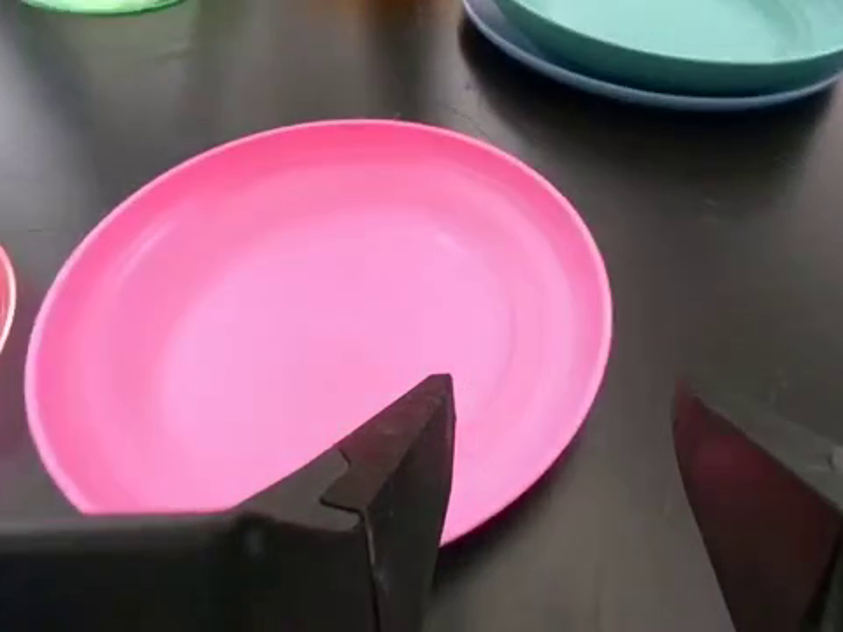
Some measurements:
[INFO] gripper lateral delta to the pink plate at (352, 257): left 8.1 centimetres
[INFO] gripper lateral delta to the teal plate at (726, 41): right 13.5 centimetres
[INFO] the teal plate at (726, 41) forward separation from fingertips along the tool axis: 33.2 centimetres
